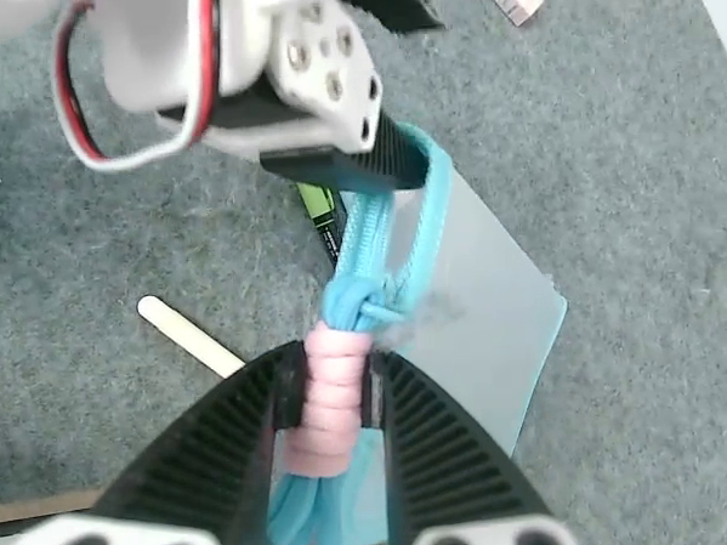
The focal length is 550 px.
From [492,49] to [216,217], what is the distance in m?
0.203

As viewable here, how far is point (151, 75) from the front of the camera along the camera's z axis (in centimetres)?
10.6

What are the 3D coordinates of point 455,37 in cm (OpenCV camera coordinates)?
(5.7, -14.6, 34.0)

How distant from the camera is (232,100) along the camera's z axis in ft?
0.364

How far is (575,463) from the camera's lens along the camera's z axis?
1.147ft

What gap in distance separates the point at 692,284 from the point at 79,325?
38.8cm

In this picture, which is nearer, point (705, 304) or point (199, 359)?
point (199, 359)

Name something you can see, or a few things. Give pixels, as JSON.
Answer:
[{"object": "pouch", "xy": [478, 272]}]

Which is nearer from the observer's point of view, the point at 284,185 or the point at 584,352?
the point at 284,185

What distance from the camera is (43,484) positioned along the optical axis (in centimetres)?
26.1

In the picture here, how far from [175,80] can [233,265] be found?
19.4 centimetres

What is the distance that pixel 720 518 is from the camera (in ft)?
1.257

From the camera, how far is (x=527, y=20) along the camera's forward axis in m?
0.358

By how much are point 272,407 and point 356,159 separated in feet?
0.199

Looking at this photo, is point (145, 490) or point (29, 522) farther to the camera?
point (29, 522)

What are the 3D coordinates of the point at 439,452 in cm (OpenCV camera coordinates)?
(1.4, 3.2, 9.7)

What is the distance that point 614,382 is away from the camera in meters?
0.361

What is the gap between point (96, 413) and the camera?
0.269 metres
